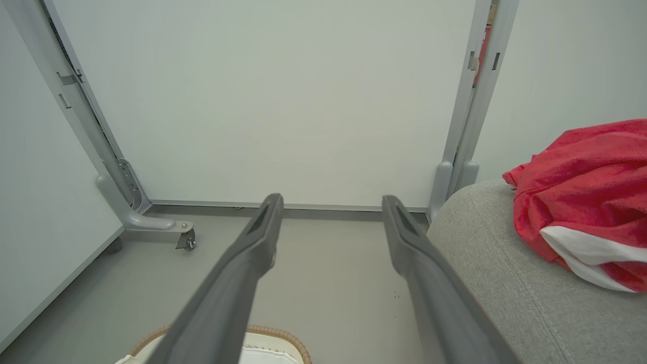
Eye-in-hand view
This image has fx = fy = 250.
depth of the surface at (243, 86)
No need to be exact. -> The depth of the surface at (243, 86) is 63cm.
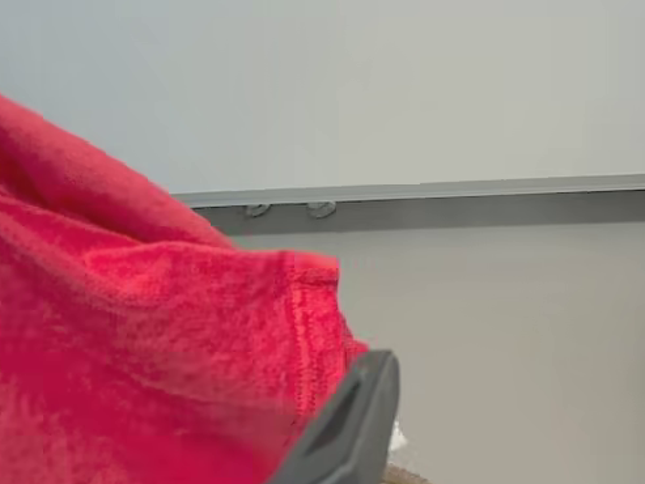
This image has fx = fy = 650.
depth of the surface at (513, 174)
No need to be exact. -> The depth of the surface at (513, 174) is 76cm.
